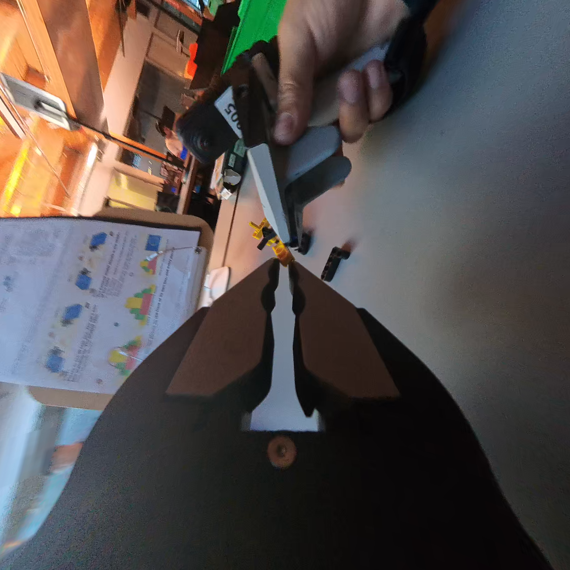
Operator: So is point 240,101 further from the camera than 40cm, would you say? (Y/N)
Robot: N
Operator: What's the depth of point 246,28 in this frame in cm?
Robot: 34.3
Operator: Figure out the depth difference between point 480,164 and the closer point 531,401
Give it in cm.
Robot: 3.4
